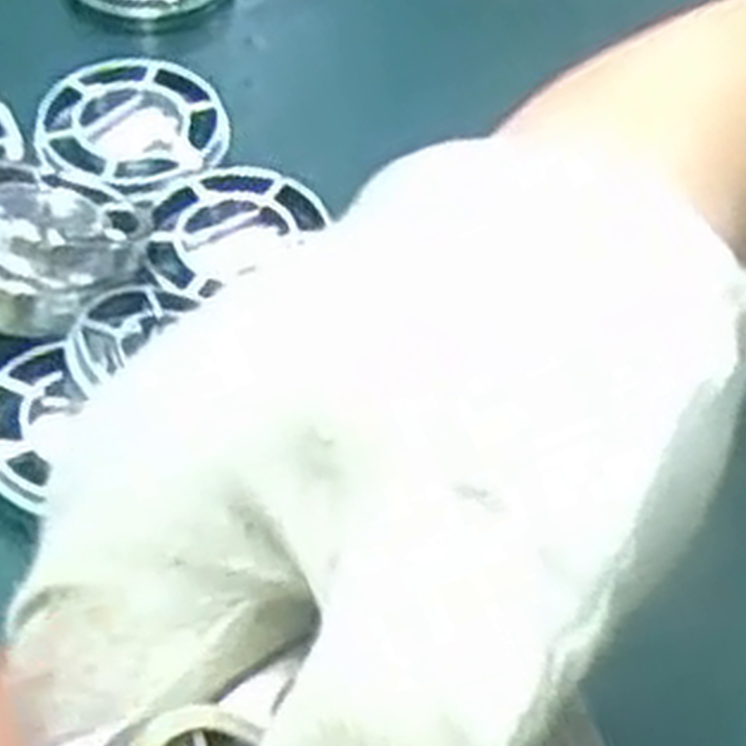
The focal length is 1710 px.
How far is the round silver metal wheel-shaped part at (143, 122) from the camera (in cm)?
35.6
